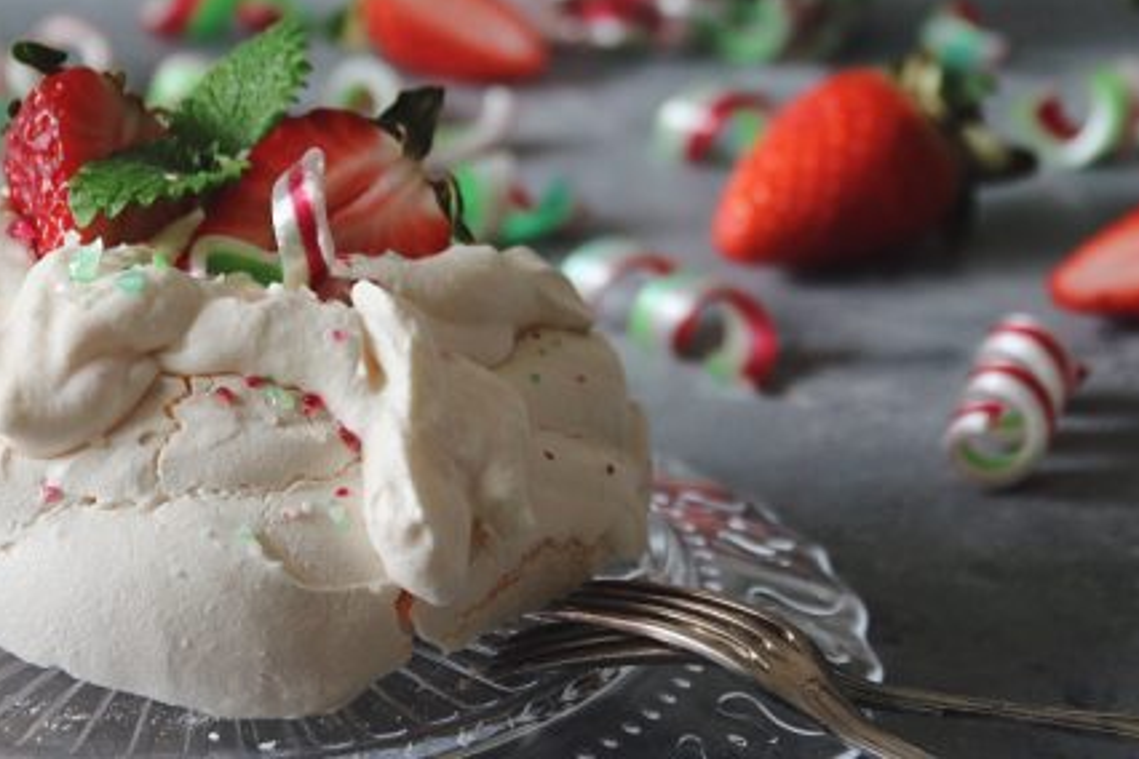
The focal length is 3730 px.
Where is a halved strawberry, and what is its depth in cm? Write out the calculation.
Location: (354, 180)
Edge pixels: (215, 196), (423, 172)
Size in pixels = √((423 − 215)² + (196 − 172)²) = 209 px
Actual size ≈ 2.8 cm
Depth = focal length × actual size ÷ size in pixels = 3730 × 2.8 ÷ 209 = 50.0 cm
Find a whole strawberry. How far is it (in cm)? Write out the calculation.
Location: (840, 177)
Edge pixels: (712, 233), (945, 134)
Size in pixels = √((945 − 712)² + (233 − 134)²) = 253 px
Actual size ≈ 4.4 cm
Depth = focal length × actual size ÷ size in pixels = 3730 × 4.4 ÷ 253 = 64.9 cm
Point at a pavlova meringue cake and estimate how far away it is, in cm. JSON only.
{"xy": [212, 442], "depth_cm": 47.5}
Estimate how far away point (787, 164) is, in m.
0.654
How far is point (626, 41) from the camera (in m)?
0.791
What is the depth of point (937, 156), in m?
0.662
